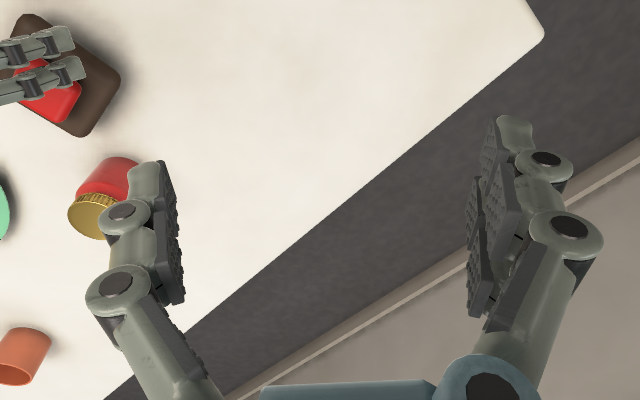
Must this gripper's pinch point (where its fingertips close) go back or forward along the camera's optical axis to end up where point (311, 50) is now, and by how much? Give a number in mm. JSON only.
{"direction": "forward", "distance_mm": 302}

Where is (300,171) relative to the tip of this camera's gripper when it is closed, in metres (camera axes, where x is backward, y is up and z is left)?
(-0.408, 0.032, 0.031)

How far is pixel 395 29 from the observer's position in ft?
1.43

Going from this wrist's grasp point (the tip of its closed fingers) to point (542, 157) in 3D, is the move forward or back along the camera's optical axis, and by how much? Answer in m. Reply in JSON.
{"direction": "back", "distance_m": 0.038}

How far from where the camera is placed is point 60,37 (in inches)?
12.82

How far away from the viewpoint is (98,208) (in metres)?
0.46

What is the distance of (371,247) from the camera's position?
1.70 metres

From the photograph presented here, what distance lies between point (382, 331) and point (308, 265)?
534mm

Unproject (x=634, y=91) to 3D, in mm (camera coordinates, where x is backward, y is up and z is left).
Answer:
(-1275, 373, -1081)

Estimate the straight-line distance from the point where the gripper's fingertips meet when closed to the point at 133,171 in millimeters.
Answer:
69

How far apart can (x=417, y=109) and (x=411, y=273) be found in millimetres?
1440

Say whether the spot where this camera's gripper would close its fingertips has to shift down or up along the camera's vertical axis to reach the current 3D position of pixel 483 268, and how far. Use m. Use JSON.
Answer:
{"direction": "down", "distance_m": 0.031}

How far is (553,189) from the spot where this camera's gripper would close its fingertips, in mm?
77

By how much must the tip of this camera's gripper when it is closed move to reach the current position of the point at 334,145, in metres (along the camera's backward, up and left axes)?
(-0.382, 0.067, -0.019)

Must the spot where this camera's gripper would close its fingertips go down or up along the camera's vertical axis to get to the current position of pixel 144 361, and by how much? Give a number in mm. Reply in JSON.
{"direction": "down", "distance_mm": 45}

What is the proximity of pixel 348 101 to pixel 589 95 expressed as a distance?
47.81 inches

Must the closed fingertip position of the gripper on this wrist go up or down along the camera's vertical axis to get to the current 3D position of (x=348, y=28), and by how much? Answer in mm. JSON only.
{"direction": "up", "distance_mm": 190}

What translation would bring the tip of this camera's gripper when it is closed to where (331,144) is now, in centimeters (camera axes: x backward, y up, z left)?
(-38.1, 6.8, -1.5)

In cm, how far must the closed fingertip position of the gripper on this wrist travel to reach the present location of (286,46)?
34.7

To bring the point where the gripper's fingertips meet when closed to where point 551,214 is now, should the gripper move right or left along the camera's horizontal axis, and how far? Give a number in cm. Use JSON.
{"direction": "right", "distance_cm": 5.3}
